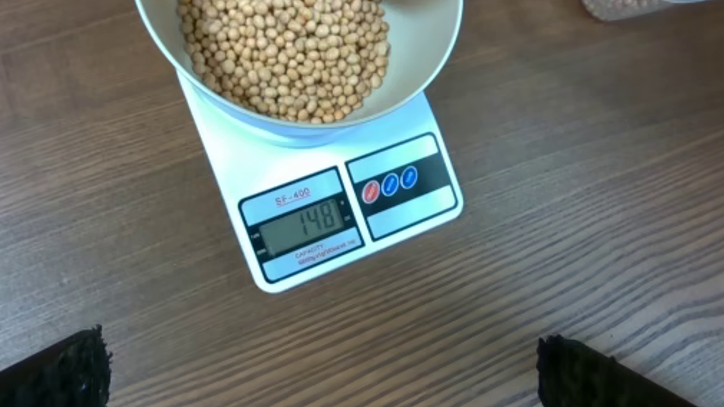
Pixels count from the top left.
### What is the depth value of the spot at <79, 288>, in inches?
Looks like 10.6 in.

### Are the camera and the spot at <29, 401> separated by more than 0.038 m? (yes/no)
yes

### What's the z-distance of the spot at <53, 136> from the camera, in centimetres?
That's 27.8 cm.

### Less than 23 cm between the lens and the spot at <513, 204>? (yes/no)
no

